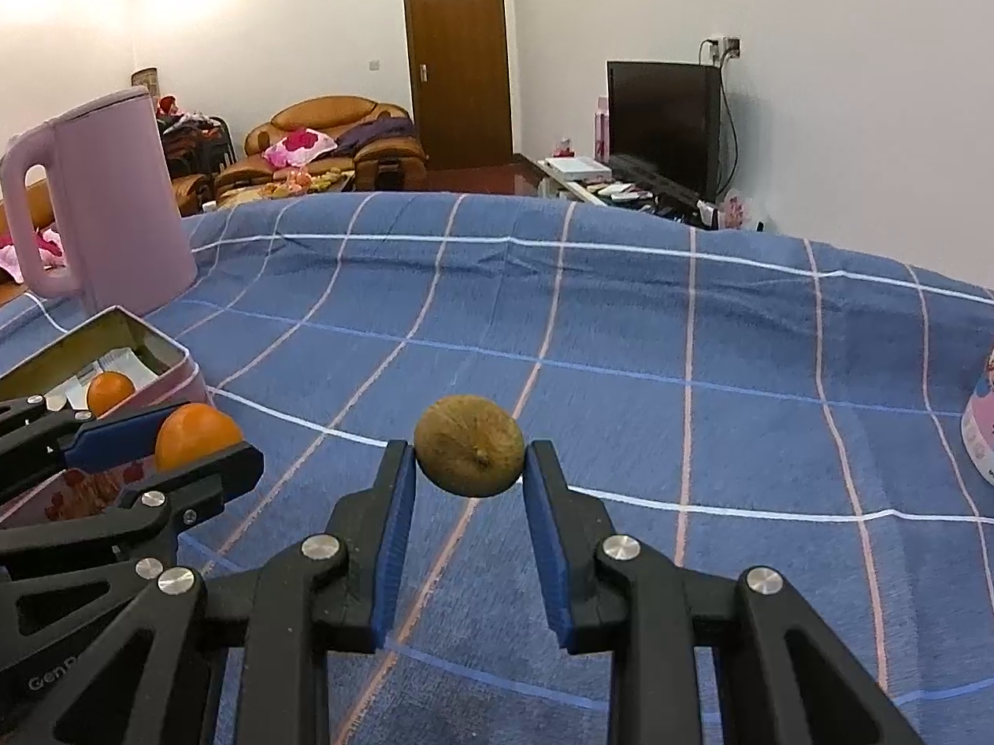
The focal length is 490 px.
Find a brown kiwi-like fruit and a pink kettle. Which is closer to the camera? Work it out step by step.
Brown kiwi-like fruit: pixel (469, 446), depth ≈ 11.3 cm
Pink kettle: pixel (124, 240), depth ≈ 36.7 cm
Compare the depths: 11.3 < 36.7
Answer: brown kiwi-like fruit
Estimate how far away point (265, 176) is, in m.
3.060
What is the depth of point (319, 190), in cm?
208.1
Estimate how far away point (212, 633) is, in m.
0.060
